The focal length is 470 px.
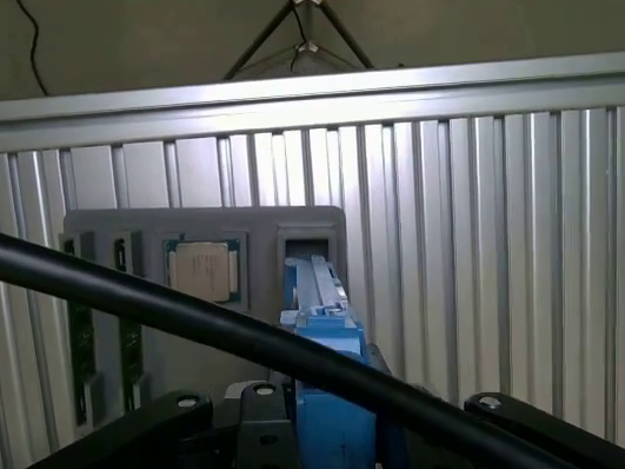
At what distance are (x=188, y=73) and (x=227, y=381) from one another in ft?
3.211

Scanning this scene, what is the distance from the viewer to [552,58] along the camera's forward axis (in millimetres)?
337

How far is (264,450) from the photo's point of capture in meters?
0.083

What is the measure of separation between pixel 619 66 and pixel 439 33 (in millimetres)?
939

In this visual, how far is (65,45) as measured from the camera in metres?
1.127

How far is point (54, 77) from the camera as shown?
1.131 meters

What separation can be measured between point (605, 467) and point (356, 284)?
0.863 feet

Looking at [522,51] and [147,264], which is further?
[522,51]

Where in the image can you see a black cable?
(92,291)

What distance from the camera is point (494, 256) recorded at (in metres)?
0.349

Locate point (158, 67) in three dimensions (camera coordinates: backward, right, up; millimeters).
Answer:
(-1139, -386, 417)

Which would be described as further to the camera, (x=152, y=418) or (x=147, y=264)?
(x=147, y=264)

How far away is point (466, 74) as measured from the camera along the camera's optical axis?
33.6 centimetres

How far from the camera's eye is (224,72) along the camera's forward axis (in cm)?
114.9

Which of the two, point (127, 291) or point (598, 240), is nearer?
point (127, 291)

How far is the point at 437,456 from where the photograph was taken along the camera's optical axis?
8.3 cm

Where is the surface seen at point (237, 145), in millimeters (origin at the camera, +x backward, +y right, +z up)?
(-336, -55, 65)

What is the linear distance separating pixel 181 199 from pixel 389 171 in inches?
6.02
